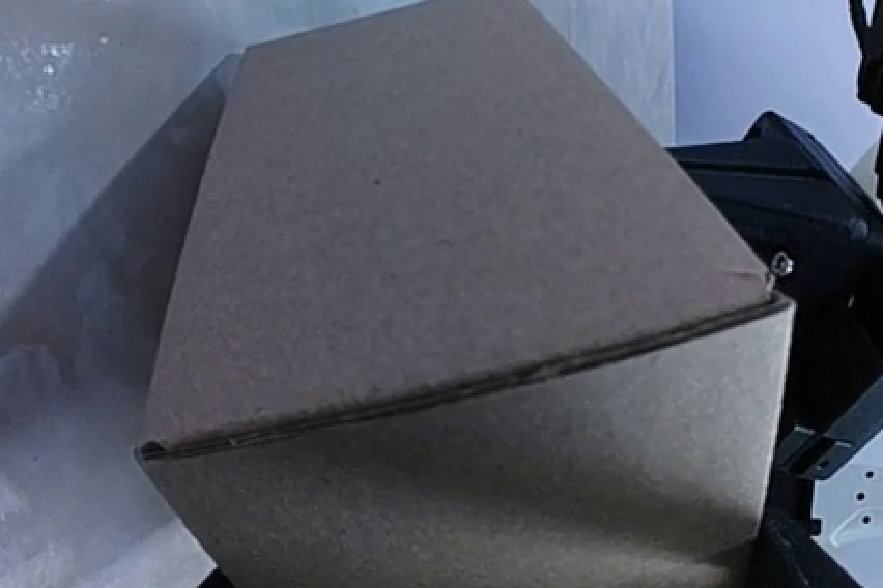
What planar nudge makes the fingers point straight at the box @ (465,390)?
0.5 cm to the left and 4.5 cm up
